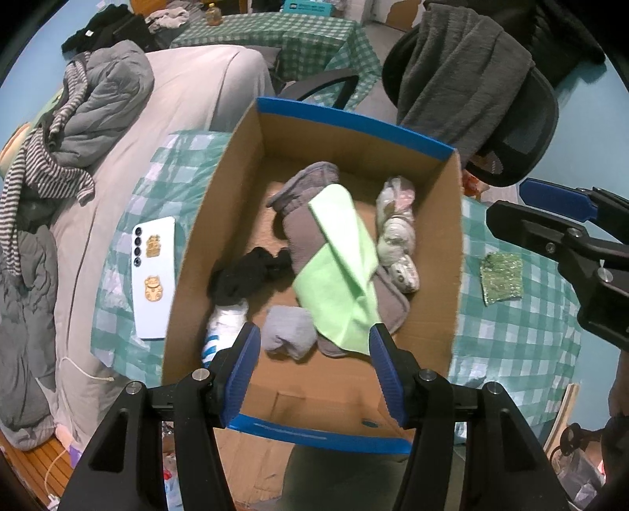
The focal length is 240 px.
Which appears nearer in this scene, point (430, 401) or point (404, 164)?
point (430, 401)

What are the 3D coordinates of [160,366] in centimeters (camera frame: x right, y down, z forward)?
(-20.0, 13.3, 24.8)

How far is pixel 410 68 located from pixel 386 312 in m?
0.575

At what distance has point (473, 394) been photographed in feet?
0.215

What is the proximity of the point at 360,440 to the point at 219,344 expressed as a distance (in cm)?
15.8

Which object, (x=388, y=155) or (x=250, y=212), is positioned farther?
(x=250, y=212)

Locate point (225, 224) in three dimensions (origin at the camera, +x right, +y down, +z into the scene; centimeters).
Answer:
(-9.3, -4.2, 23.9)

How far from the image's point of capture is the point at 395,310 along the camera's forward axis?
0.257 meters

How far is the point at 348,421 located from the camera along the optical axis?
0.671ft

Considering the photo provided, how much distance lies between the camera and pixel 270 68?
38.71 inches

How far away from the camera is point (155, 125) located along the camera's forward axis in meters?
0.594

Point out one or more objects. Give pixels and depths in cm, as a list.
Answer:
- white-and-blue sock [224,326]: 22.7 cm
- light green cloth [342,260]: 22.2 cm
- open cardboard box [444,252]: 21.1 cm
- black sock [240,275]: 23.5 cm
- grey-brown cloth [303,232]: 23.8 cm
- white phone [153,275]: 26.6 cm

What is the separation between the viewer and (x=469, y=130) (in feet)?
1.410

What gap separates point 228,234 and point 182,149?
0.633 feet

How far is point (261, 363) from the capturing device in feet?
0.855

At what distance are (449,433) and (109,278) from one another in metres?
0.397

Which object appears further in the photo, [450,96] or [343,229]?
[450,96]

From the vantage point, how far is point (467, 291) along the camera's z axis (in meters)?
0.295
